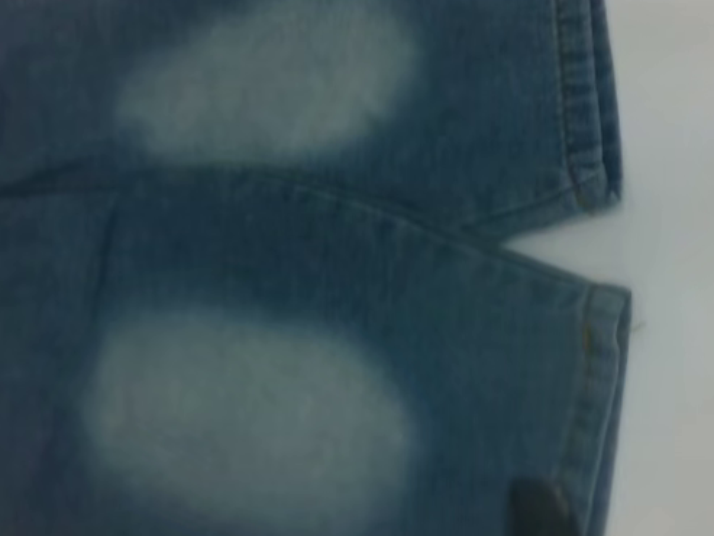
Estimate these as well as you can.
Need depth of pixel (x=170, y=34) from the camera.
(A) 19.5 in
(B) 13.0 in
A
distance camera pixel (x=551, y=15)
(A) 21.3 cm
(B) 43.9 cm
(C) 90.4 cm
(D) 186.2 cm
B
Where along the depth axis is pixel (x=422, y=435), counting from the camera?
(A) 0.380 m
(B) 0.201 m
A
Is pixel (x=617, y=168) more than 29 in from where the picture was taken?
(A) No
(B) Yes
A
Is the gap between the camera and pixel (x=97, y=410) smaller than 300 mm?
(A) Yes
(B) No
B
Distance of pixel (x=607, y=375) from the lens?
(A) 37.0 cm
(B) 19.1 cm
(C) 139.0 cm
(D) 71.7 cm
A
